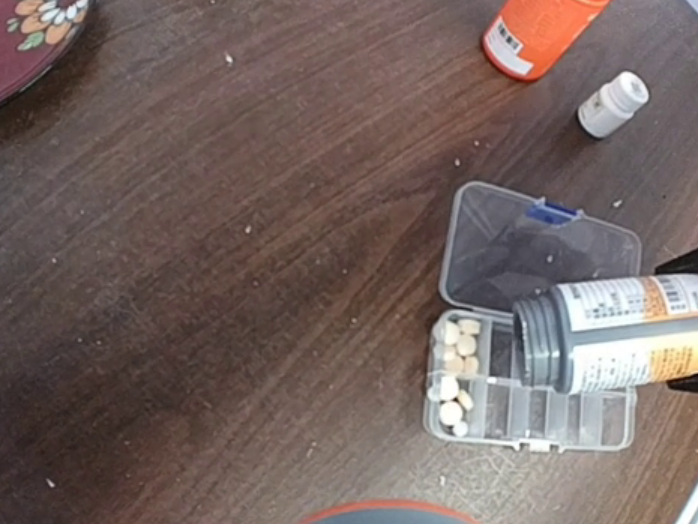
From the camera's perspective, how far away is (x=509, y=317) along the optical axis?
0.26 meters

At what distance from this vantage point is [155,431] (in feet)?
0.71

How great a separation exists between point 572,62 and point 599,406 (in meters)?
0.27

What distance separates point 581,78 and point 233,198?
0.28 meters

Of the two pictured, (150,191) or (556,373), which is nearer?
(556,373)

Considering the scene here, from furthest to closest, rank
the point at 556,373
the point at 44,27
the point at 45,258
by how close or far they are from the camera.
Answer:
the point at 44,27 → the point at 45,258 → the point at 556,373

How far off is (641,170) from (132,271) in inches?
13.80

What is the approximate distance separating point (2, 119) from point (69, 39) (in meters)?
0.06

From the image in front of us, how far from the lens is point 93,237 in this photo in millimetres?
237

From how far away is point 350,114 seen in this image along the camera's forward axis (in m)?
0.29

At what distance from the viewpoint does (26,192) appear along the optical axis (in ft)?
0.78

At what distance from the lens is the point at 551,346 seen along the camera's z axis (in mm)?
201

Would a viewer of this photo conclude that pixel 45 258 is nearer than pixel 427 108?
Yes

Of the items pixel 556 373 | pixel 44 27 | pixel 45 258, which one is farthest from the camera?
pixel 44 27

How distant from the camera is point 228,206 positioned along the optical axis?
25.8 centimetres

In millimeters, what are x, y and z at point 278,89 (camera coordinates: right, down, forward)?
(-42, -102, 287)

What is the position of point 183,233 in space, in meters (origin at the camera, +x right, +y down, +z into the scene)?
(-0.084, -0.015, 0.248)

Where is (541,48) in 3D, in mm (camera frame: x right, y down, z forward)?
(123, -143, 298)

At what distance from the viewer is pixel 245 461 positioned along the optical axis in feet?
0.72

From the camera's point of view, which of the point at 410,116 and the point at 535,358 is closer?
the point at 535,358

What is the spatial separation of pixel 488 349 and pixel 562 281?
0.244 feet

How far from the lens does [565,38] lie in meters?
0.29

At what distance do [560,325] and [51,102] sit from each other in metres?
0.30
